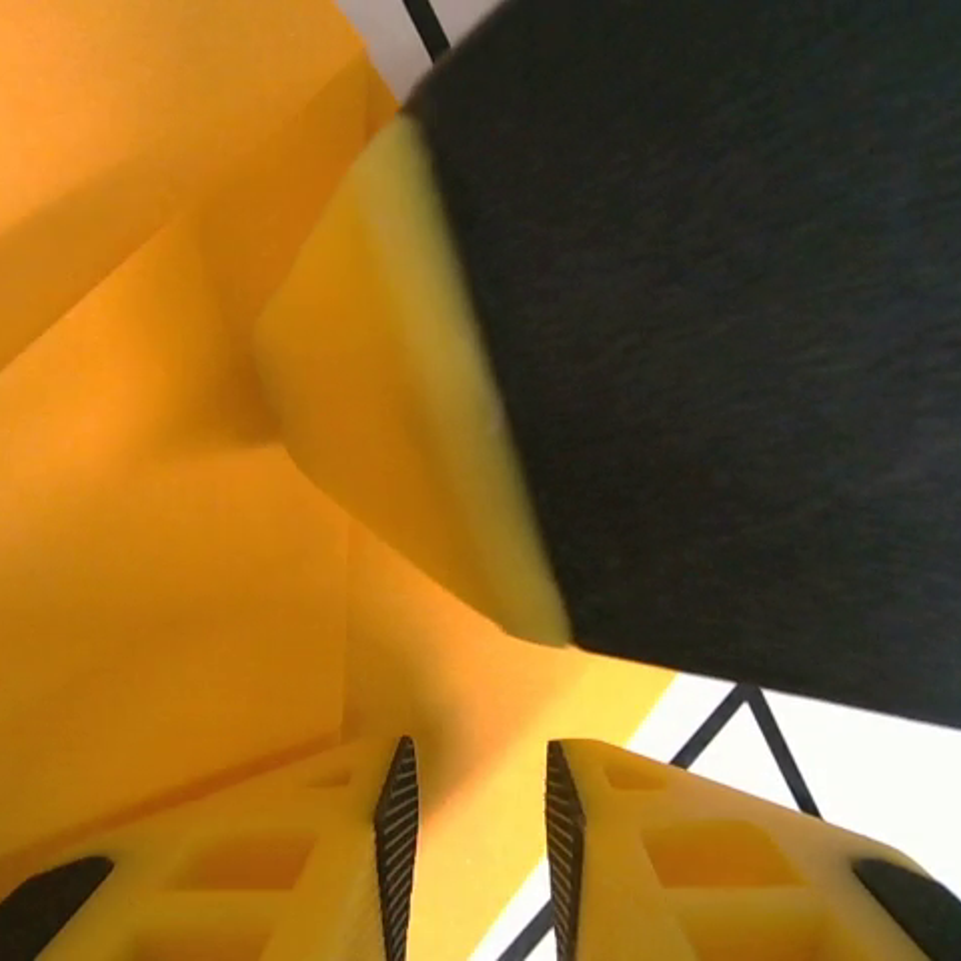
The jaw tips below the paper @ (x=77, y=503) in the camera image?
Yes.

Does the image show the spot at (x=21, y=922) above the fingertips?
No.

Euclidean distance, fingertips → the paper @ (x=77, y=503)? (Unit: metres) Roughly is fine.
It measures 0.05 metres.

